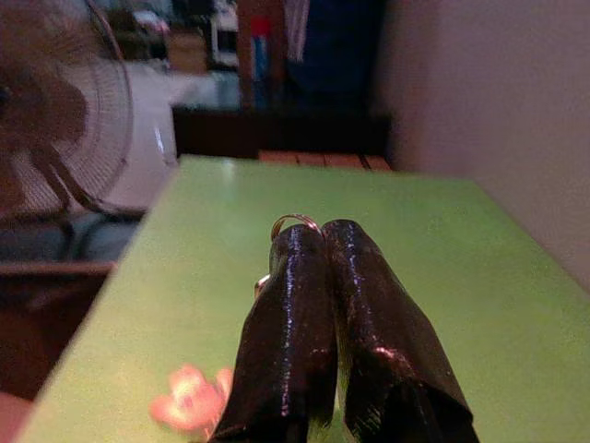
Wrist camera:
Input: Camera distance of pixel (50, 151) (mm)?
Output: 669
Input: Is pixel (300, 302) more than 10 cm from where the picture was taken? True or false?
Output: false
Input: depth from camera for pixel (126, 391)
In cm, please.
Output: 23.3
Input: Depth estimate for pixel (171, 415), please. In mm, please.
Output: 208
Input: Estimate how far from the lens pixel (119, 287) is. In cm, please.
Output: 31.3
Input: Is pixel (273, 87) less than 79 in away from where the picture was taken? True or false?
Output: true
